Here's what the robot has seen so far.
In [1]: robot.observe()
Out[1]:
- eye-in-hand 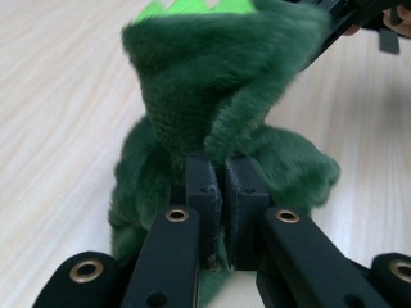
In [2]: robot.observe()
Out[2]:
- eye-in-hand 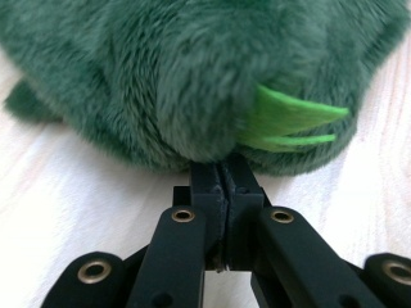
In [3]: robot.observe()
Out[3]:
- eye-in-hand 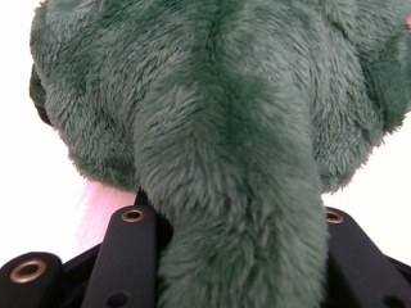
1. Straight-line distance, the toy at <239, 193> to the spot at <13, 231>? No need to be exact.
Around 16 cm, point to point.
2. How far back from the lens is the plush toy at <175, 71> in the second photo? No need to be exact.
Estimated at 7 cm.
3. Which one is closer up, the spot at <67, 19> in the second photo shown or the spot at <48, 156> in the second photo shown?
Looks like the spot at <67, 19> in the second photo shown.
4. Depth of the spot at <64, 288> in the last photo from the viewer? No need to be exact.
Maybe 6 cm.
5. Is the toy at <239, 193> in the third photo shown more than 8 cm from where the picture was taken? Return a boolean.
False
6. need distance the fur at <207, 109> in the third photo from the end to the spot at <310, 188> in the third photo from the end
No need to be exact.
Just about 7 cm.
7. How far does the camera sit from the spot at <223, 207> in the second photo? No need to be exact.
Close to 8 cm.
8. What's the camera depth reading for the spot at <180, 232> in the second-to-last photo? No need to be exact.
6 cm or so.
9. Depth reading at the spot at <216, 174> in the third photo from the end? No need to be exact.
Roughly 10 cm.
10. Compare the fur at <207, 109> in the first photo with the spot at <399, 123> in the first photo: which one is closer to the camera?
The fur at <207, 109> in the first photo, it seems.
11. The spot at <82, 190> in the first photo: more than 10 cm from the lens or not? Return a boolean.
True
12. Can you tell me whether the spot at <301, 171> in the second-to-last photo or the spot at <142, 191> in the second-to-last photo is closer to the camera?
The closer one is the spot at <301, 171> in the second-to-last photo.
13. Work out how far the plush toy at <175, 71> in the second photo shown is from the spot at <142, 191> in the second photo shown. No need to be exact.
Around 6 cm.
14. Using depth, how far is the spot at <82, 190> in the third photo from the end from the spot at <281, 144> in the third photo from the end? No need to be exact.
My estimate is 15 cm.
